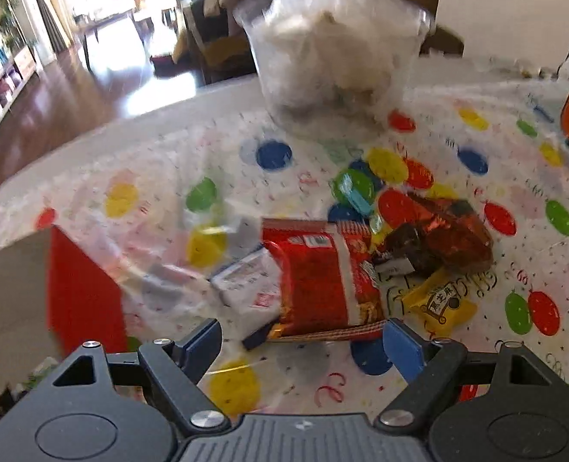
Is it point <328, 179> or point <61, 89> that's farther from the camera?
point <61, 89>
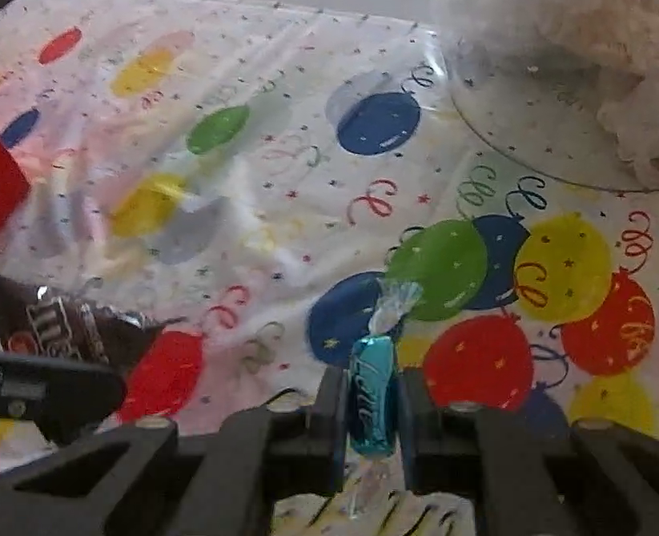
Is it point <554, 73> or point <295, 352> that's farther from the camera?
point <554, 73>
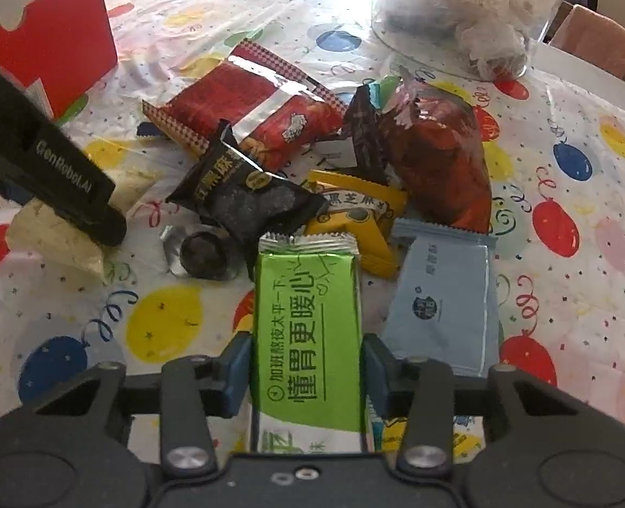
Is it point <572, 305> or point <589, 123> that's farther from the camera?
point <589, 123>
